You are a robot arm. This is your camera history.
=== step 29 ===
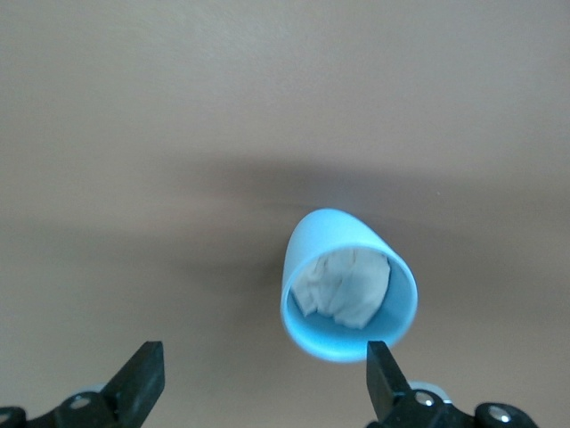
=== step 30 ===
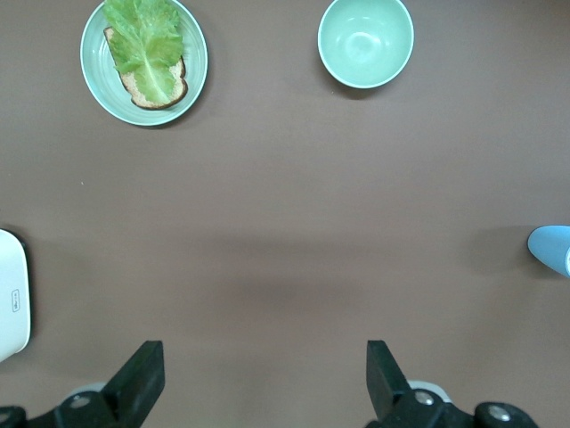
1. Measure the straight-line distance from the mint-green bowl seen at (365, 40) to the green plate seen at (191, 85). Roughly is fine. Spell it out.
twenty-eight centimetres
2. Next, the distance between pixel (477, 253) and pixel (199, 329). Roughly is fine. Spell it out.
fifty centimetres
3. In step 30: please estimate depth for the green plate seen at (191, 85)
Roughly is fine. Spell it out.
fifty-five centimetres
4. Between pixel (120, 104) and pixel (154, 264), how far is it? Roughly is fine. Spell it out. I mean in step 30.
twenty-seven centimetres
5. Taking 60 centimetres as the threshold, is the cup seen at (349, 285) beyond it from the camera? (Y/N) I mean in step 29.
N
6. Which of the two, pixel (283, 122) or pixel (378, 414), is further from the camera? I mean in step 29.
pixel (283, 122)
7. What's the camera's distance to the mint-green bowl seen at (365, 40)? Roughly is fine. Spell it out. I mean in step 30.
fifty-two centimetres
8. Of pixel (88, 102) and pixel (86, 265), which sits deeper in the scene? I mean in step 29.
pixel (86, 265)
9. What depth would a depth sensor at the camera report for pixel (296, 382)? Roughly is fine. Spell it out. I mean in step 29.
thirty-six centimetres
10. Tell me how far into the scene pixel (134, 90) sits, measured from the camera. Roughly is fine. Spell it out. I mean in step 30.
fifty-three centimetres
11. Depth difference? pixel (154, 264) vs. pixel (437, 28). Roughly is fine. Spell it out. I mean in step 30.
eight centimetres
